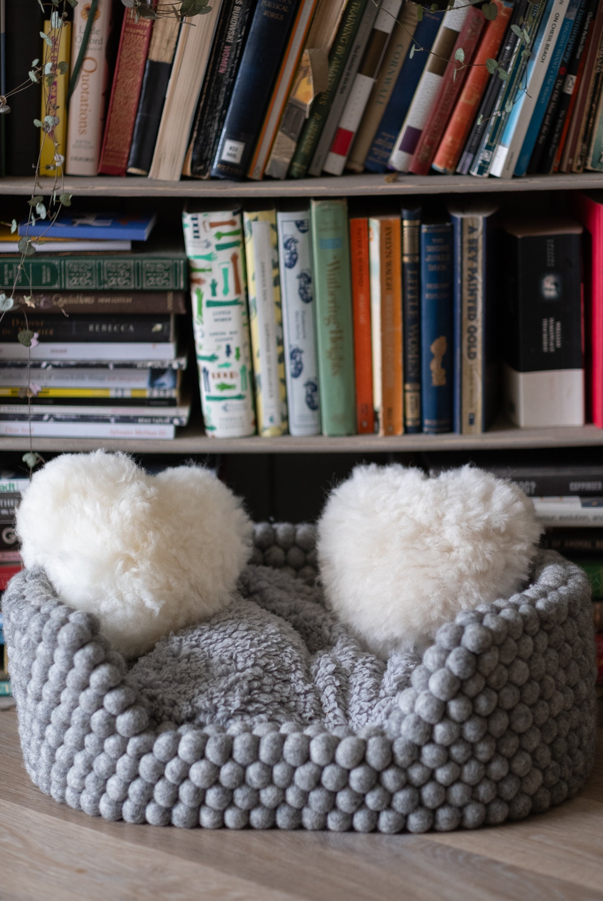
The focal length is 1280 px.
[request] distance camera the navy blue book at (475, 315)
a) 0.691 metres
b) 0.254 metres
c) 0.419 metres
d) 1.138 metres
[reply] d)
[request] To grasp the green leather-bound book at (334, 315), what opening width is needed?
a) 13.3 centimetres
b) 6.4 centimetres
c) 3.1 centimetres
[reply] c)
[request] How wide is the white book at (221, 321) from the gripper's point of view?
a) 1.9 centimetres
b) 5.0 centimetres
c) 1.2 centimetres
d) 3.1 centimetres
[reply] b)
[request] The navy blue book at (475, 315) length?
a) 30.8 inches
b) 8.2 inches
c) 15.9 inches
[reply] b)
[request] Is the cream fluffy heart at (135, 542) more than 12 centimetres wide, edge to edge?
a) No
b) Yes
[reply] b)
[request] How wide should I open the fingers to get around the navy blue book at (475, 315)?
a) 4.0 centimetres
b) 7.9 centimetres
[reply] a)
